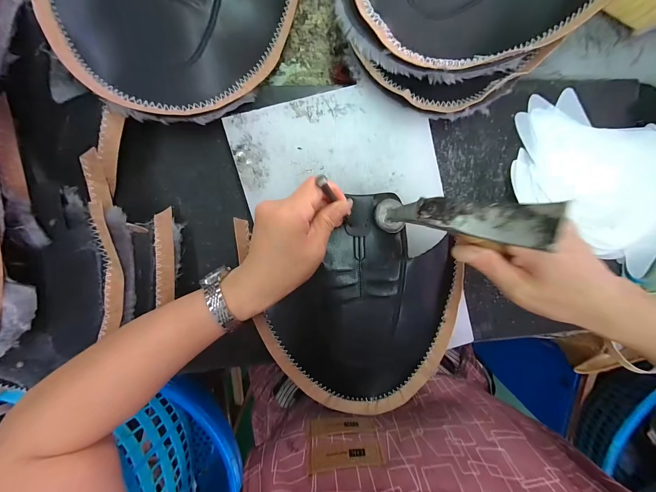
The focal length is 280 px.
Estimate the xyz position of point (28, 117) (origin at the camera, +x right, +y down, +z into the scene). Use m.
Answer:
(-0.287, -0.123, 0.264)

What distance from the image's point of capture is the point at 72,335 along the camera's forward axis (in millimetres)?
273

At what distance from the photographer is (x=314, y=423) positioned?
0.249m

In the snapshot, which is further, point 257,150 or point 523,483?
point 257,150

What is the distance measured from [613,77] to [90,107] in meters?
0.550

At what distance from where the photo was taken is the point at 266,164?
272 mm

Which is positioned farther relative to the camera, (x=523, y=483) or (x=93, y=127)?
(x=93, y=127)

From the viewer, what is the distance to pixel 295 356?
11.42 inches

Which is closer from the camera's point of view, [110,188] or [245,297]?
[245,297]

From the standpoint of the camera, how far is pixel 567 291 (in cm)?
19.3

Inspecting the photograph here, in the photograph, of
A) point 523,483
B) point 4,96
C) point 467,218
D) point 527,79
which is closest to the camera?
point 467,218

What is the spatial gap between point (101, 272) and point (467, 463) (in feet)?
1.137

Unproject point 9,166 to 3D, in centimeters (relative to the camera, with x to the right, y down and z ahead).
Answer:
(-28.5, -7.1, 24.7)

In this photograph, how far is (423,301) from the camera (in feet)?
0.967

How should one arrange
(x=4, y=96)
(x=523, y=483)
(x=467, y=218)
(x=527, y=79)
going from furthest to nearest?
(x=527, y=79) → (x=4, y=96) → (x=523, y=483) → (x=467, y=218)

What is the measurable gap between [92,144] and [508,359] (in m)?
1.421

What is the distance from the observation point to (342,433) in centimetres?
23.7

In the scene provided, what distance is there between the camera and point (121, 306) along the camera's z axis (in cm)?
26.4

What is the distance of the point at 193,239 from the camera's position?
0.985 ft

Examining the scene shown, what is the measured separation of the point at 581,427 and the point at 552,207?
816mm

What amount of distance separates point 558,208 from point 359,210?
0.530 ft

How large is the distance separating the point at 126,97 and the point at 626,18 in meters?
0.502

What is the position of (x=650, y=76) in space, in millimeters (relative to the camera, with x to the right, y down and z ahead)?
(372, -196, 318)
